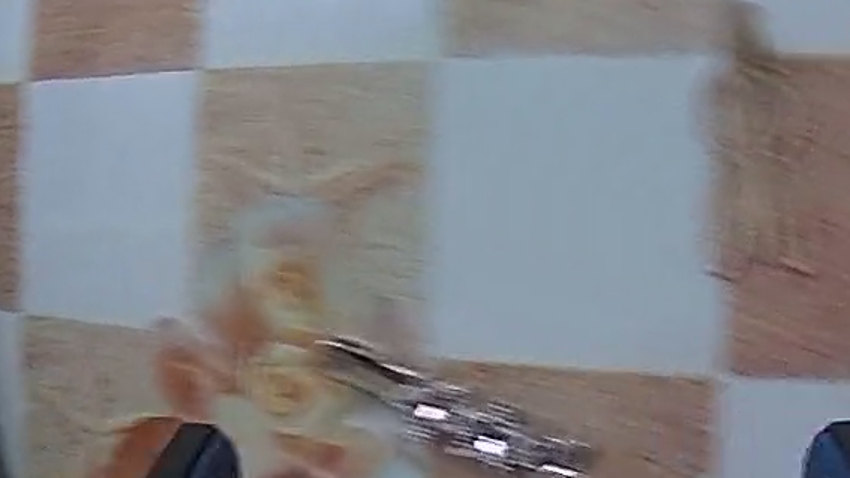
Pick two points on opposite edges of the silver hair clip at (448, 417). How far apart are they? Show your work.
Real size ~ 6.6 cm
Edges: (321, 363), (584, 475)
Size in the image = sqrt((584 - 321)**2 + (475 - 363)**2) = 286 px
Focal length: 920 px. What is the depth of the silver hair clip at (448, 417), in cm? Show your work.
Depth = focal length * real size / size in the image = 920 * 6.6 / 286 = 21.2 cm
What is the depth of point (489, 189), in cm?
20.1
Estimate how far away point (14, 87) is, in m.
0.240
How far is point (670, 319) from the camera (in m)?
0.190
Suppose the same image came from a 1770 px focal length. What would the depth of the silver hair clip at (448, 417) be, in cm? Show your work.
Depth = focal length * real size / size in the image = 1770 * 6.6 / 286 = 40.8 cm
